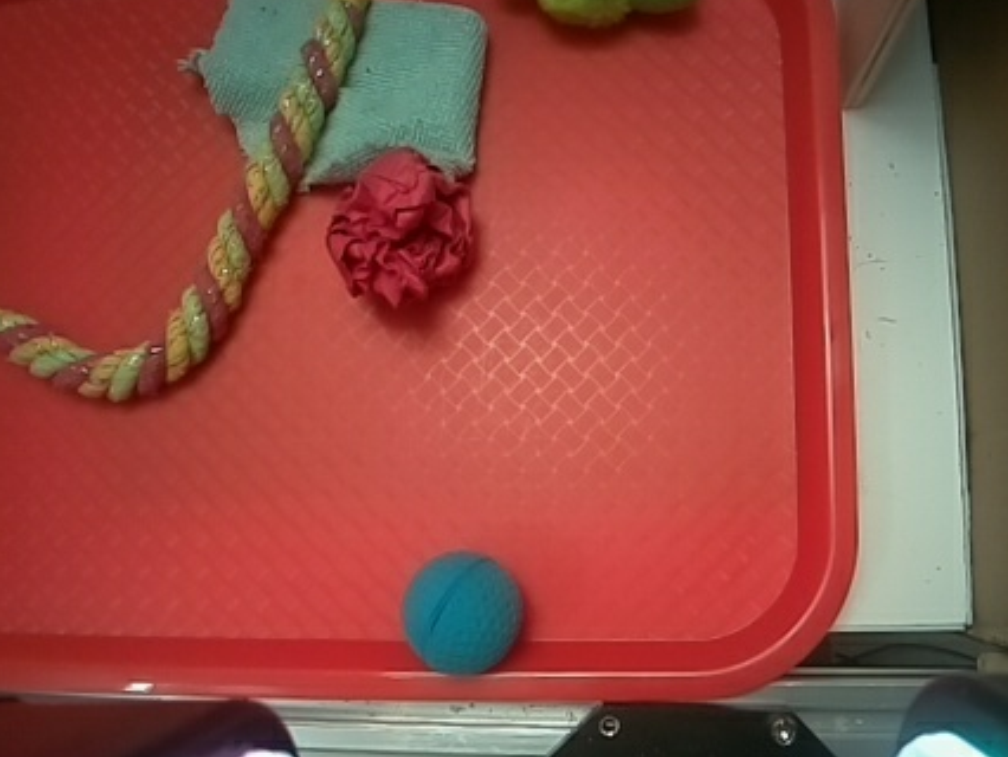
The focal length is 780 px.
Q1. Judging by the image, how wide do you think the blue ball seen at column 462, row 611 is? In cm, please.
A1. 4.0 cm.

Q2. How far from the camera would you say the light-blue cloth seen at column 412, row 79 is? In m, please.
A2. 0.300 m.

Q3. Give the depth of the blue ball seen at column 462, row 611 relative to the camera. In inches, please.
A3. 10.4 in.

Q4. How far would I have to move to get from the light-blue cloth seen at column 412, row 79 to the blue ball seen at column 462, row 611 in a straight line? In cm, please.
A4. 20.5 cm.

